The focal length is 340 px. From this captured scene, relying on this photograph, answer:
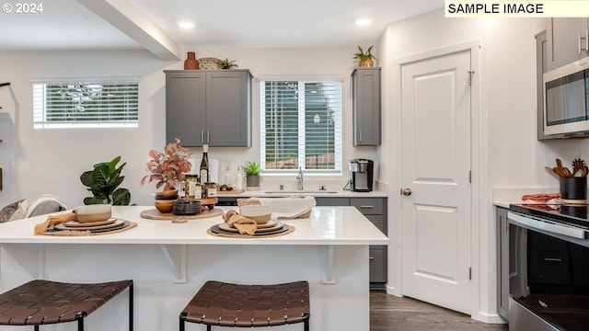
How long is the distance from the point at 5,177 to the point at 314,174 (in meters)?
3.84

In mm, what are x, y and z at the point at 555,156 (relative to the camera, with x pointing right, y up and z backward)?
(2053, 69, -2695)

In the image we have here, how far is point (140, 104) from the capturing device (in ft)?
13.9

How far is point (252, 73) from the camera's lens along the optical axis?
13.7ft

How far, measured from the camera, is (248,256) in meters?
1.79

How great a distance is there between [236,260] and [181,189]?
2.24ft

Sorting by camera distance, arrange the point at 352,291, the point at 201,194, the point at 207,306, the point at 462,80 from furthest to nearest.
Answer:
1. the point at 462,80
2. the point at 201,194
3. the point at 352,291
4. the point at 207,306

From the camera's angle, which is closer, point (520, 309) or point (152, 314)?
point (152, 314)

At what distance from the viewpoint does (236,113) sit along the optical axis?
12.6 feet

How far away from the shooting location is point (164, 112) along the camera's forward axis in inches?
166

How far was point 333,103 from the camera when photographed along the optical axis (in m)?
4.21

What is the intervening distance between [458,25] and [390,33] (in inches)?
27.0

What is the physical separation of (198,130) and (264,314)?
288 centimetres

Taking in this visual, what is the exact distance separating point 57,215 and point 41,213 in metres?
1.38

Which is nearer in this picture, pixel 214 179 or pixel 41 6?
pixel 41 6

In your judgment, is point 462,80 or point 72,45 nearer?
point 462,80

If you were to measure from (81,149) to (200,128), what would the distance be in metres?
1.66

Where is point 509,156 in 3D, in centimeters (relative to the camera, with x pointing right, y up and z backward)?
(171, 7, -272)

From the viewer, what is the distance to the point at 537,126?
2678 millimetres

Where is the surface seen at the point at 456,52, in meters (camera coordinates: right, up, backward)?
(1.37, 0.96, -2.91)

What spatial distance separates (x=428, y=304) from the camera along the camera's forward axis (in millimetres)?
3076

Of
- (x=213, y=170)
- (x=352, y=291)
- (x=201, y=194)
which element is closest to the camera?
(x=352, y=291)

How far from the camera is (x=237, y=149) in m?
4.19
